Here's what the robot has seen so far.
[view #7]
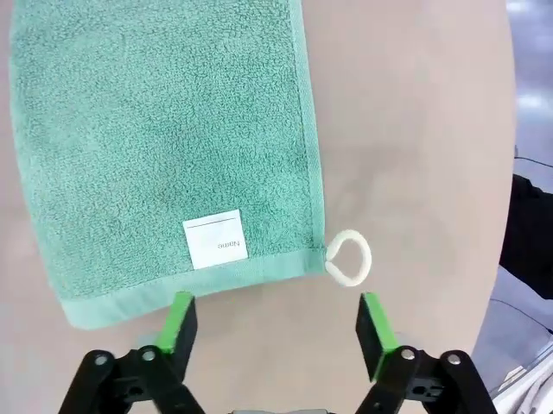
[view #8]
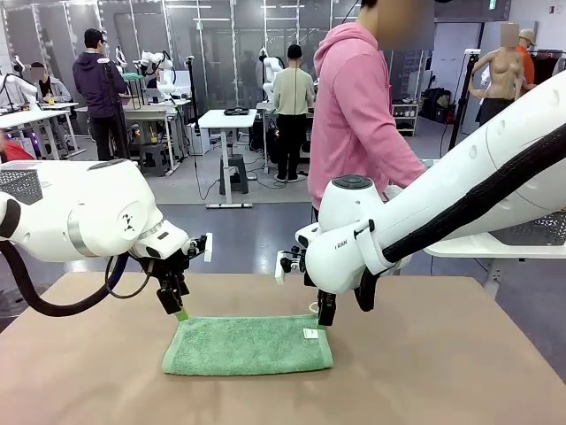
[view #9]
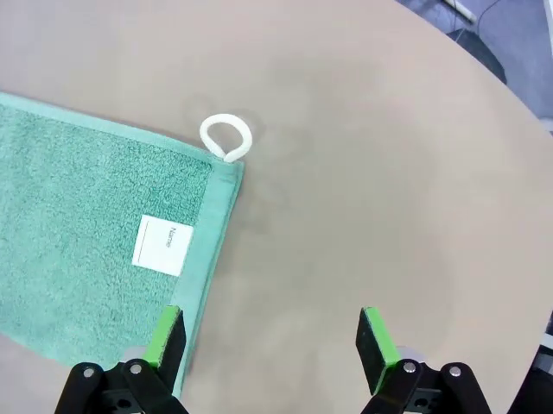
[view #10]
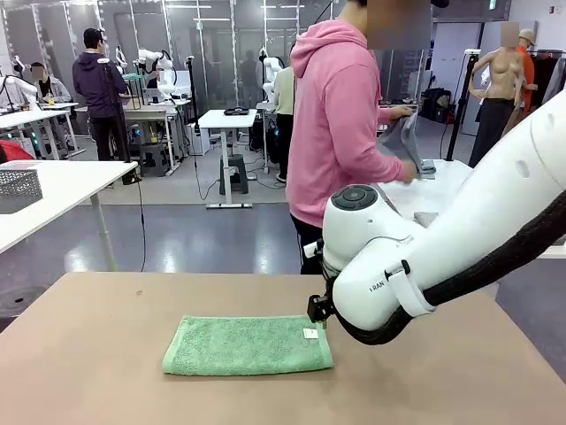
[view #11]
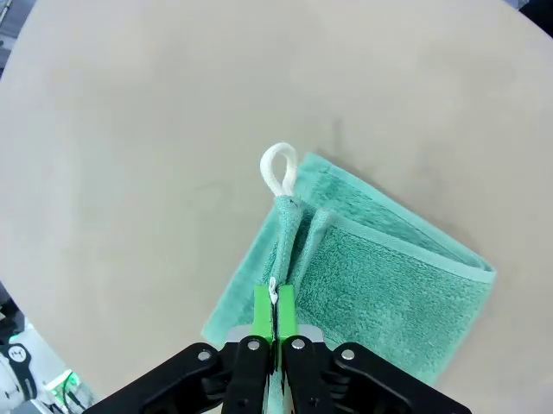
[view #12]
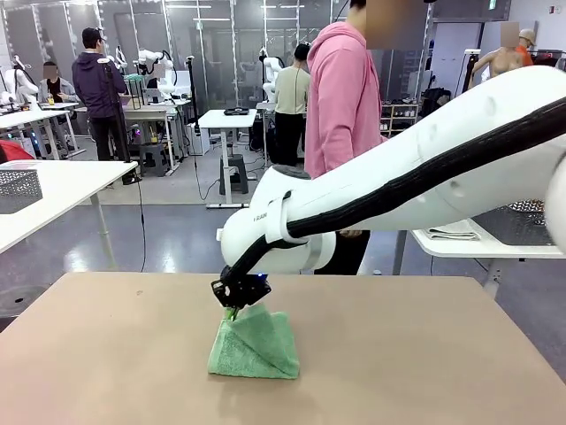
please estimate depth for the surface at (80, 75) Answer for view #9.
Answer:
16.9 centimetres
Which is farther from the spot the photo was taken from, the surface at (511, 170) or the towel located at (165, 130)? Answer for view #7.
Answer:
The surface at (511, 170)
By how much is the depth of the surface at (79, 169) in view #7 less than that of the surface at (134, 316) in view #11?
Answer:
12.3 centimetres
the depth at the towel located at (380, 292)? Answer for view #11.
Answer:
20.2 centimetres
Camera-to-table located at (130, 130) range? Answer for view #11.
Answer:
25.3 centimetres
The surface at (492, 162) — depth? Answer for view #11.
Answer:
18.3 centimetres
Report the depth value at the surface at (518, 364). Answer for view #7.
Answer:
182.6 centimetres
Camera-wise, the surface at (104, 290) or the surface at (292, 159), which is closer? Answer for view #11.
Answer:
The surface at (292, 159)
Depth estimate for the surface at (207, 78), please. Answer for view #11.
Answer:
23.0 centimetres
